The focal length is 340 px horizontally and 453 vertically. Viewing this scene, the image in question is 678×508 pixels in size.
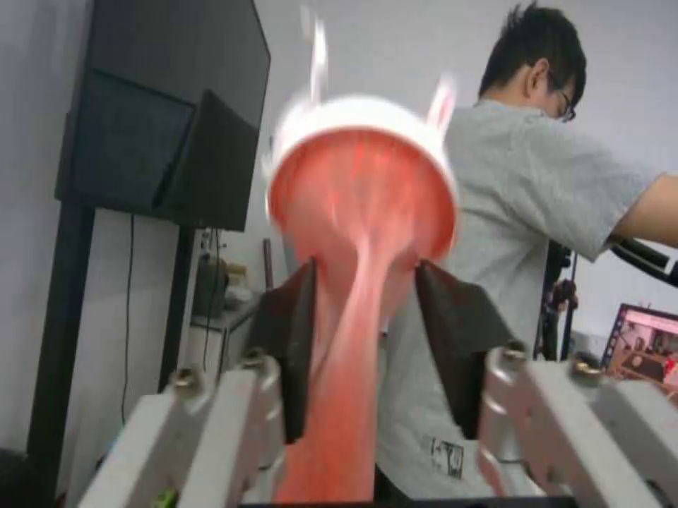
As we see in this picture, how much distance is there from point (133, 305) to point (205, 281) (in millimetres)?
631

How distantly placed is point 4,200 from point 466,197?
2.804 feet

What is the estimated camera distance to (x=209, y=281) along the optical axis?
1618 millimetres

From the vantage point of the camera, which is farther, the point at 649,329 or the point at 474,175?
the point at 649,329

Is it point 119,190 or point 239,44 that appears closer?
point 119,190

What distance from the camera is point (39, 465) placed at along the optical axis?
65.6cm

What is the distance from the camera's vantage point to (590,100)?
7.972ft

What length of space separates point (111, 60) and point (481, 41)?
2.514 metres

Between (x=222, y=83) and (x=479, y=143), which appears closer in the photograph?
(x=479, y=143)

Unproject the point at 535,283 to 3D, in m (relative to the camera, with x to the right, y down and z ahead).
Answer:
(0.408, 0.039, 0.721)

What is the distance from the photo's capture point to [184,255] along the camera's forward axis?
118.2cm

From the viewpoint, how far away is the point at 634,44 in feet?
7.938

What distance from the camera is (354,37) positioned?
2.475 meters

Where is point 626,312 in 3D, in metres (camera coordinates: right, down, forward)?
(1.038, 0.146, 1.245)

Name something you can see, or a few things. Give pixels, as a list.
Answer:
- cup (361, 204)

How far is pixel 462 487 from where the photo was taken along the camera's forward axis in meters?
0.660

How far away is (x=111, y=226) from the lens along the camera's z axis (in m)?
0.863

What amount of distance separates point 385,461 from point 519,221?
47.0 cm
